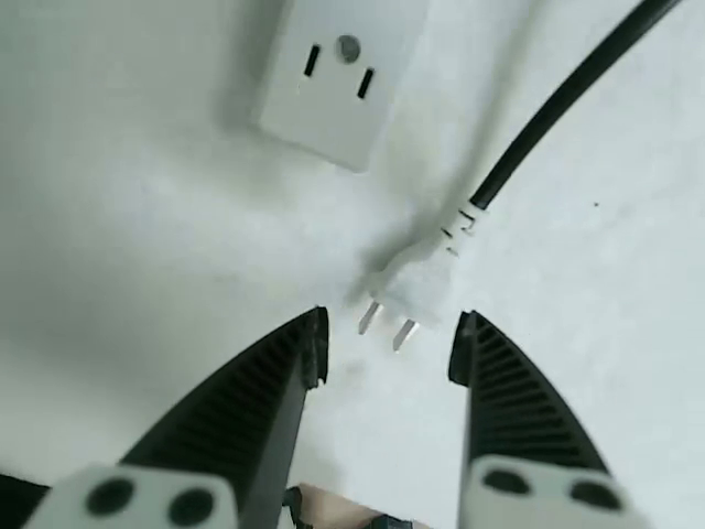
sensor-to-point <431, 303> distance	147 mm.
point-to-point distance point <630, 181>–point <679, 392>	86 mm.
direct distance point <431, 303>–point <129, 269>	92 mm.
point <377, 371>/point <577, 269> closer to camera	Point <577, 269>.
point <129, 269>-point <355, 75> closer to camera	Point <355, 75>.
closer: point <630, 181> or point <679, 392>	Point <630, 181>.
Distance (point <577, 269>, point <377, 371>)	73 mm.
